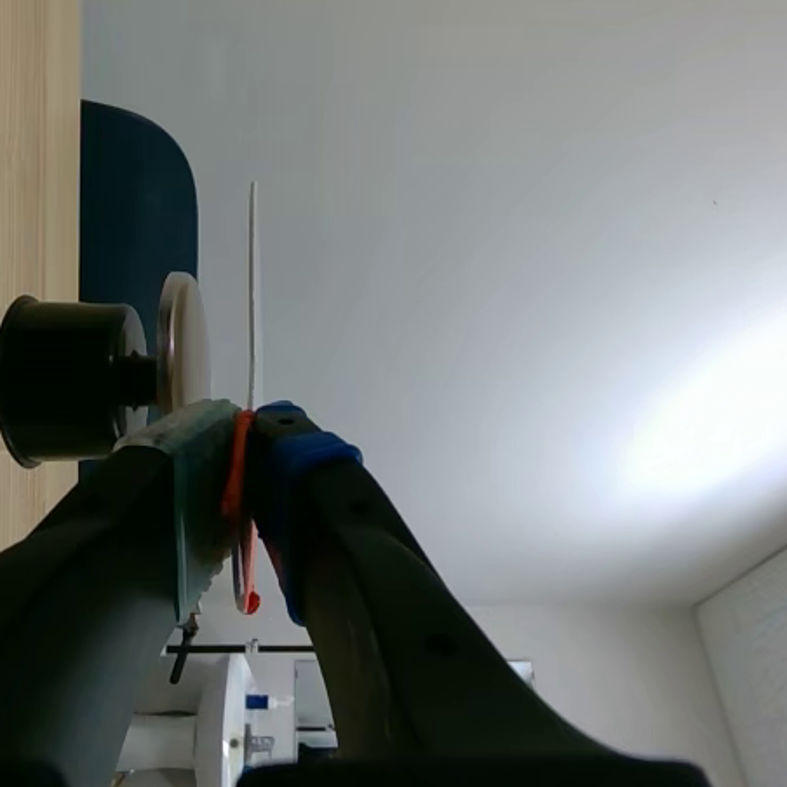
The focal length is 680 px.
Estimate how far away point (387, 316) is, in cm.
138.5
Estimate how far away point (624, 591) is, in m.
2.487
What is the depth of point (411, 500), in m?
1.988
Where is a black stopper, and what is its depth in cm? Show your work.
Location: (73, 368)
Edge pixels: (74, 303), (74, 458)
Size in the image = 458 - 303 = 155 px
True size ~ 3.5 cm
Depth = focal length * true size / size in the image = 680 * 3.5 / 155 = 15.4 cm
